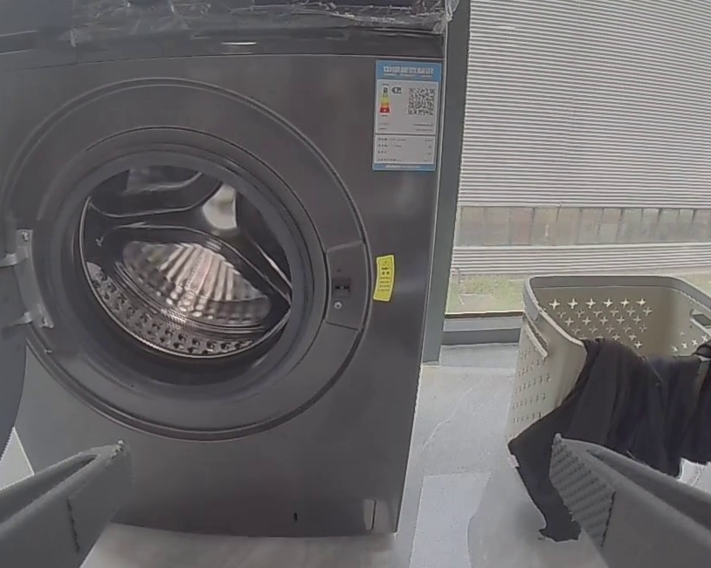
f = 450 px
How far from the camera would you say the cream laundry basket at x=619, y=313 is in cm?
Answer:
87.8
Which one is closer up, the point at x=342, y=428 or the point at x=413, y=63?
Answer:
point at x=413, y=63
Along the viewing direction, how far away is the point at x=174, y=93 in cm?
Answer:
40.8
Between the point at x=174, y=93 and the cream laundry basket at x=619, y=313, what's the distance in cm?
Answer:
90.7
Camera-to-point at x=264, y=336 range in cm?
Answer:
57.5
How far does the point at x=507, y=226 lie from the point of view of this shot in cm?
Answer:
122.8
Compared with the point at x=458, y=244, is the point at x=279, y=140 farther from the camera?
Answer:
No
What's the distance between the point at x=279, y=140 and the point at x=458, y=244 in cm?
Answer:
87.6
